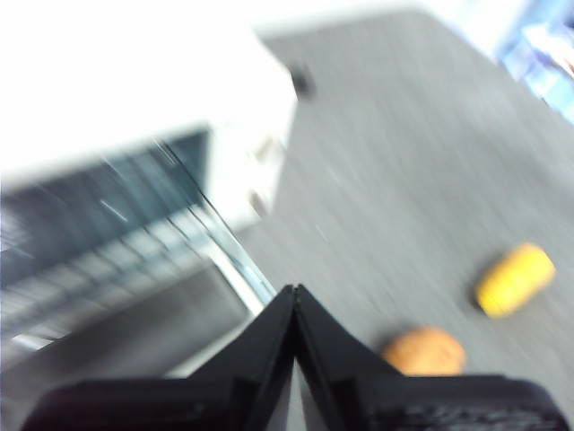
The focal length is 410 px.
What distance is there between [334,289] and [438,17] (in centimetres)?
87.2

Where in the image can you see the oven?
[180,162]

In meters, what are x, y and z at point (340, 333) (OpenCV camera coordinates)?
(0.011, 0.027, 0.095)

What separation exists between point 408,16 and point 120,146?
35.05 inches

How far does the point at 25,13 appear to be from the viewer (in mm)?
364

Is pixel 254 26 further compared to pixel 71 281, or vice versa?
pixel 254 26

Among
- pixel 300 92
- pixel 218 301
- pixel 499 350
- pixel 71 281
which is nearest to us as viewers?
pixel 71 281

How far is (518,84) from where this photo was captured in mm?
885

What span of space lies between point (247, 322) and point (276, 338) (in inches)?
14.59

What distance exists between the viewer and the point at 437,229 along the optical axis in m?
0.588

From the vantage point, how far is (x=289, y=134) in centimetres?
65.0

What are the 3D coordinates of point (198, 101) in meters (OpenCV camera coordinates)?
(-0.080, -0.097, 0.342)

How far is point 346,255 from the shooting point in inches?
20.88

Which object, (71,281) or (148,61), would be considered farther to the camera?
(71,281)

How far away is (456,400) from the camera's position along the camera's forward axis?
0.172ft

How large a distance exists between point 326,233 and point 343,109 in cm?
27.3

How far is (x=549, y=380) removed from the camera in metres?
0.478

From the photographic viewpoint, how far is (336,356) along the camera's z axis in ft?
0.279
